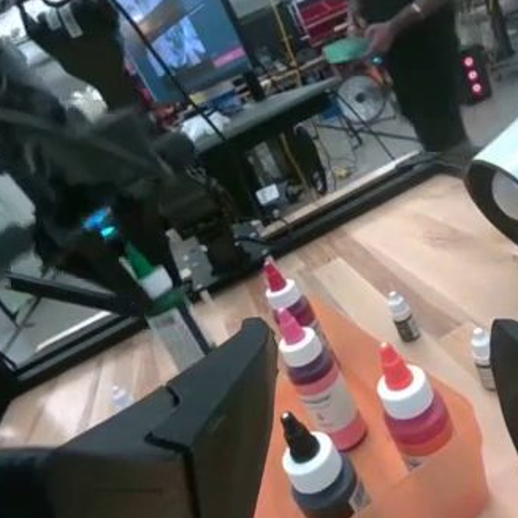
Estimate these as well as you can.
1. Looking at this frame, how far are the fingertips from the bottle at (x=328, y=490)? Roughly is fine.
17 centimeters
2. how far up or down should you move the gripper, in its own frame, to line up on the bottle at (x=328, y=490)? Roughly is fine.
down 14 centimeters
